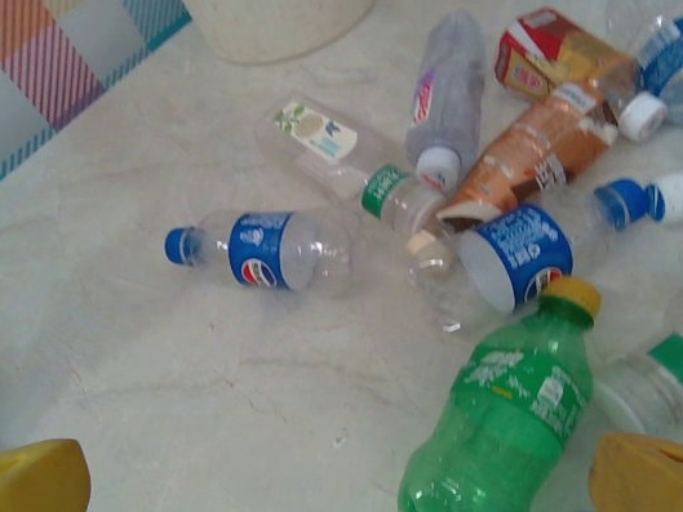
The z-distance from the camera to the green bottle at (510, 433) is 9.3 in.
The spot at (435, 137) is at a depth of 14.9 in.
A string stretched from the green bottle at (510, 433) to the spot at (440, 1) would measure 19.3 in.
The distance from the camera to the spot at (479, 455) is 9.2 in.
